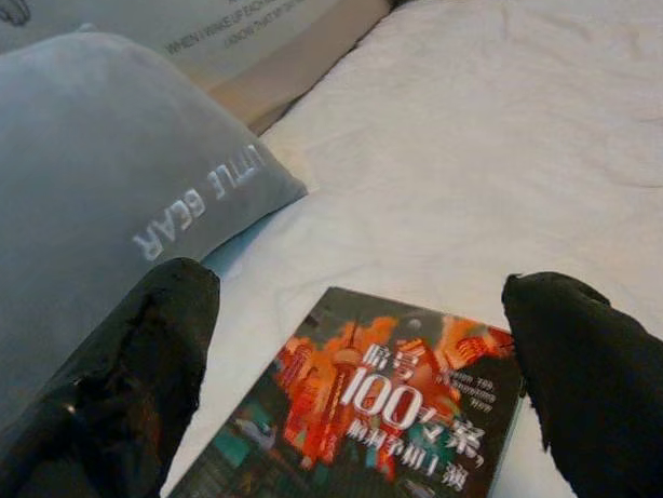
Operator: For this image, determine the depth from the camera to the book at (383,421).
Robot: Roughly 24 centimetres from the viewpoint.
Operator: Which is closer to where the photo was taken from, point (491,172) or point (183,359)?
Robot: Point (183,359) is closer to the camera.
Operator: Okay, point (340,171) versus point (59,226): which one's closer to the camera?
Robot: Point (59,226) is in front.
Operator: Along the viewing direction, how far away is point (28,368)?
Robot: The camera is 24 centimetres from point (28,368).
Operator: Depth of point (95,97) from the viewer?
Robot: It's 30 centimetres away.
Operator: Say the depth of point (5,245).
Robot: Estimated at 24 centimetres.
